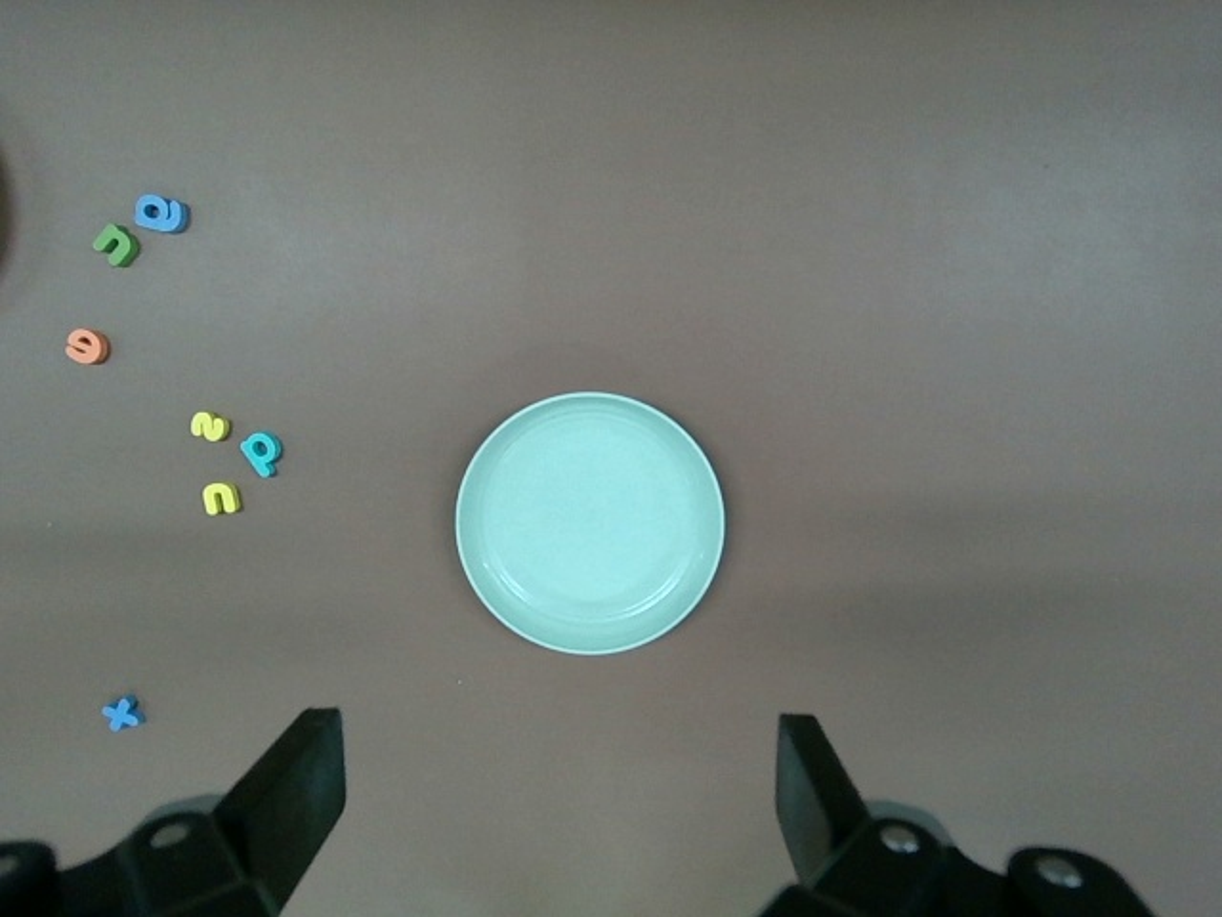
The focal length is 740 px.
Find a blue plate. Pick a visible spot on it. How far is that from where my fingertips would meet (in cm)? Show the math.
Where the fingertips would meet: pixel (567, 730), depth ≈ 16.4 cm
Blue plate: pixel (592, 514), depth ≈ 56.4 cm
Forward = object depth - fingertip depth = 56.4 - 16.4 = 40.0 cm
Right of the fingertips ≈ -0.7 cm
Down from the fingertips ≈ -1.9 cm
Total distance = sqrt(forward^2 + right^2 + down^2) = sqrt(40.0^2 + (-0.7)^2 + (-1.9)^2) = 40.1 cm
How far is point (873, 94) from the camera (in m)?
0.516
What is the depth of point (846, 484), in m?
0.559
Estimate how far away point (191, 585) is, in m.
0.587
